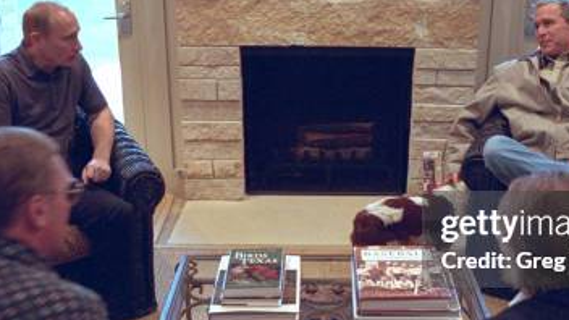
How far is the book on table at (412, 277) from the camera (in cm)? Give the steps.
Endpoints: (352, 280), (452, 281)
True size ≈ 27.0 cm
Size in the image = sqrt((452 - 352)^2 + (281 - 280)^2) = 100 px
Focal length ≈ 740 px
Depth = focal length * true size / size in the image = 740 * 27.0 / 100 = 199.8 cm
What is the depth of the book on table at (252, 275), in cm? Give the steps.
Endpoints: (222, 275), (283, 275)
True size ≈ 16.6 cm
Size in the image = 283 - 222 = 61 px
Depth = focal length * true size / size in the image = 740 * 16.6 / 61 = 201.4 cm
